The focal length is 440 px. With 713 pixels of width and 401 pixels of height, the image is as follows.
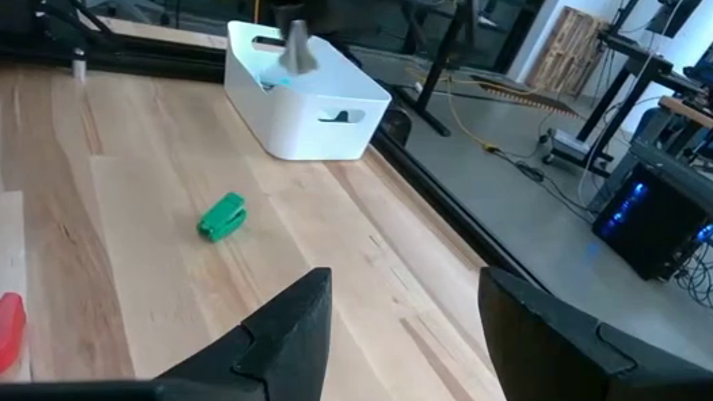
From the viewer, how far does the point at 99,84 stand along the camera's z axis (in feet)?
1.544

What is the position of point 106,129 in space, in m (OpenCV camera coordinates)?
(-0.229, -0.065, 0.410)

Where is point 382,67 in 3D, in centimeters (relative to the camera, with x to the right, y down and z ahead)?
(23.6, -116.1, 384.1)

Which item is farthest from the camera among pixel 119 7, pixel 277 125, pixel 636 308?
pixel 119 7

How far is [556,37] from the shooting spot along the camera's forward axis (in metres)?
4.806

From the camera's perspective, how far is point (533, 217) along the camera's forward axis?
257.8 centimetres

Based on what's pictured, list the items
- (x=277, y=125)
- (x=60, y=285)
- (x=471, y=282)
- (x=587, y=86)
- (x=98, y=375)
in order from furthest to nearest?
(x=587, y=86)
(x=277, y=125)
(x=471, y=282)
(x=60, y=285)
(x=98, y=375)

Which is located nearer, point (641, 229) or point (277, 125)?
point (277, 125)

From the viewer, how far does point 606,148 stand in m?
3.308

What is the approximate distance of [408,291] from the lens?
36.1 cm

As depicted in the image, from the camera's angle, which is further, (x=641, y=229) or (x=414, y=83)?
(x=414, y=83)

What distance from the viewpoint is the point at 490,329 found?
9.6cm

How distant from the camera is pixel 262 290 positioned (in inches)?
12.32

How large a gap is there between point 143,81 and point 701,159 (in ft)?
10.214

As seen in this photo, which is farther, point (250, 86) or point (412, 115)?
point (412, 115)

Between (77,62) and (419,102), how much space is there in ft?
9.724

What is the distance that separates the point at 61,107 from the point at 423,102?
300.8 cm

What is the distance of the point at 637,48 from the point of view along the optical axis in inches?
111.99

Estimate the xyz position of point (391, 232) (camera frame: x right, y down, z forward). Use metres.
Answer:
(0.034, 0.031, 0.424)

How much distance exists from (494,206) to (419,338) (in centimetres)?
233.4

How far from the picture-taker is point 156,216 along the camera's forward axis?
13.34 inches

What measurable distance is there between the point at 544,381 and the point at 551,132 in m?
3.765

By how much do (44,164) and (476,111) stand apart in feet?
12.336
